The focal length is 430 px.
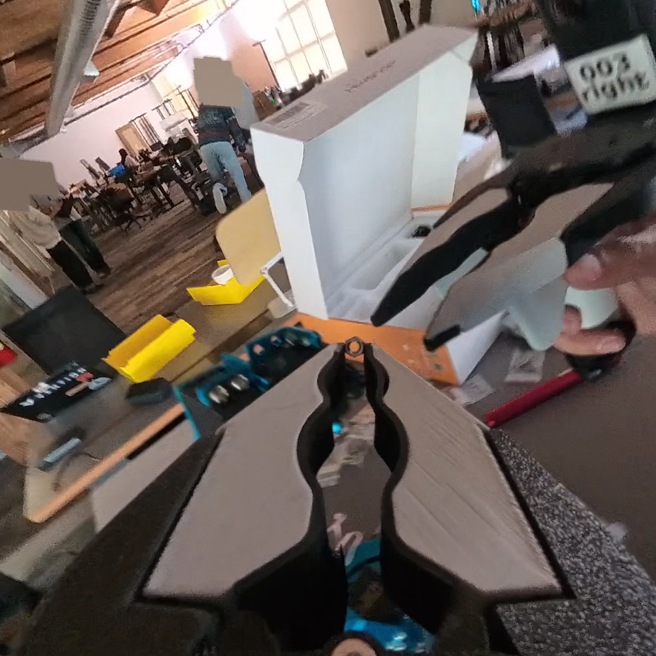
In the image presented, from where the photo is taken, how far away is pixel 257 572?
0.203 ft

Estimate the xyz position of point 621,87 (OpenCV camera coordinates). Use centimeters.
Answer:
(14.0, -11.1, 21.0)

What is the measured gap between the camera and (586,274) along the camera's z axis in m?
0.19

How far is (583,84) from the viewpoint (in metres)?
0.22

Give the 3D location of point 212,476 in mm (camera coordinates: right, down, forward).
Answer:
(-22, 29, 82)

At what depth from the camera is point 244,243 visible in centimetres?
142.9

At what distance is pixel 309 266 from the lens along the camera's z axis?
58.2 cm

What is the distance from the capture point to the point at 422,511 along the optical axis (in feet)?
0.23

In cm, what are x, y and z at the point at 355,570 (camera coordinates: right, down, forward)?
(2.2, 18.5, 29.9)

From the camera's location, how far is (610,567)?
0.06 m

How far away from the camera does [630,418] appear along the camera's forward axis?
0.40 metres

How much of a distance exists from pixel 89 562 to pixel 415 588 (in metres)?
0.05

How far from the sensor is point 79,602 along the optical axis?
0.06 m
